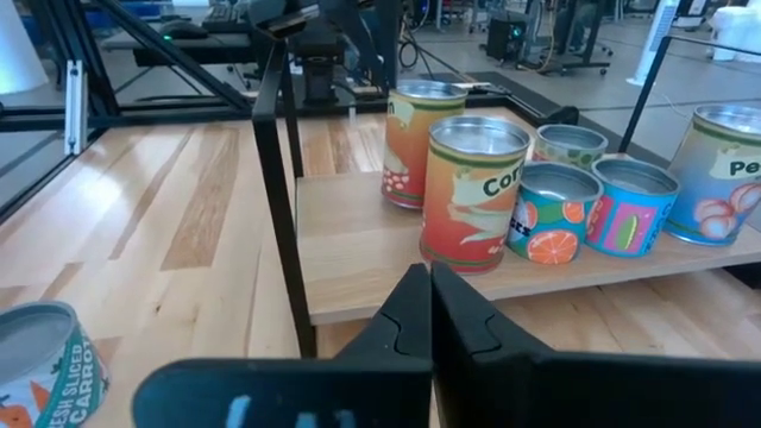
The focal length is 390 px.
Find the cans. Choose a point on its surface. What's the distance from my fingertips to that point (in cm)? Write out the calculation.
Where the fingertips would meet: at (421, 283), depth ≈ 10.9 cm
Cans: at (476, 190), depth ≈ 25.3 cm
Forward = object depth − fingertip depth = 25.3 − 10.9 = 14.4 cm
Right of the fingertips ≈ 5.0 cm
Down from the fingertips ≈ -3.6 cm
Total distance = √(forward² + right² + down²) = √(14.4² + 5.0² + (-3.6)²) = 15.7 cm
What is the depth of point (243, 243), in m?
0.396
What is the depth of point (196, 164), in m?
0.547
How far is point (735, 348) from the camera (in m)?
0.287
